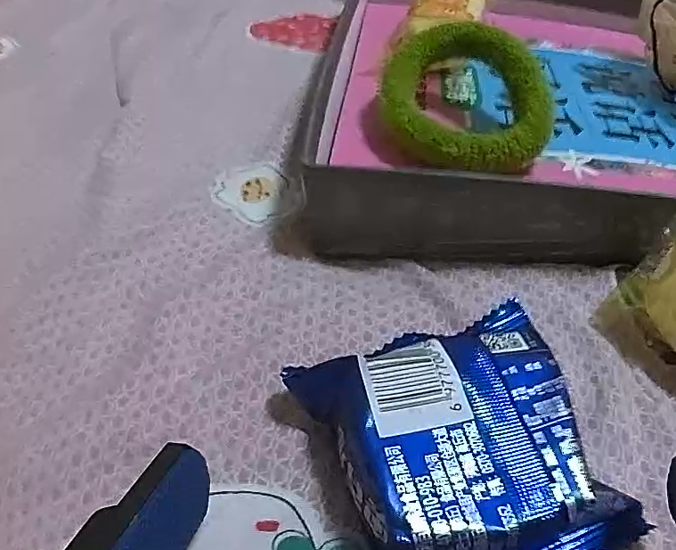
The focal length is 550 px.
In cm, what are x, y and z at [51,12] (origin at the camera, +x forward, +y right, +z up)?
(35.4, -23.4, 20.0)

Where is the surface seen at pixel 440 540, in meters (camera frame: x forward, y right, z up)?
(0.097, 0.018, -0.052)

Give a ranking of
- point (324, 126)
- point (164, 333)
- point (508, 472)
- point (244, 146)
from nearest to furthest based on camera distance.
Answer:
point (508, 472)
point (164, 333)
point (324, 126)
point (244, 146)

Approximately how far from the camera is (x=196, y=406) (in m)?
0.143

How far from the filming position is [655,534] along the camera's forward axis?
108 mm

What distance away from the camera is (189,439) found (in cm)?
13.6

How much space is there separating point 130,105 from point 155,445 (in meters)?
0.183

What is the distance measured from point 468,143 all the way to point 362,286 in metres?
0.069

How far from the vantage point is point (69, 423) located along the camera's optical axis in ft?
0.449

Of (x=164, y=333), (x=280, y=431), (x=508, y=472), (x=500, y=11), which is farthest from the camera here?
(x=500, y=11)

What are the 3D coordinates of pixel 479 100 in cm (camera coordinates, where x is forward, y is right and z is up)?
(25.2, 6.6, 8.6)

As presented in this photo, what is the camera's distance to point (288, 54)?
290mm

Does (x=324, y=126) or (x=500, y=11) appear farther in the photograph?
(x=500, y=11)

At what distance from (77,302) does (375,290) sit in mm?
99

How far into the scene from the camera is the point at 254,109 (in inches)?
9.92

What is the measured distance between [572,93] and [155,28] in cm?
25.7

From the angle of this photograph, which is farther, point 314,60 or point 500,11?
point 500,11

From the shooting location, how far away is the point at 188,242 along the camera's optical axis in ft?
0.622

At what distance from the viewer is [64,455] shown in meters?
0.130

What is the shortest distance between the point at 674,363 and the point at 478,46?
0.155 meters

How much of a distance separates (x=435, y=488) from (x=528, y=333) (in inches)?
2.09

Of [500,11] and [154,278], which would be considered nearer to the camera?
[154,278]

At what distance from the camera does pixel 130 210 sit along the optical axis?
20.0cm
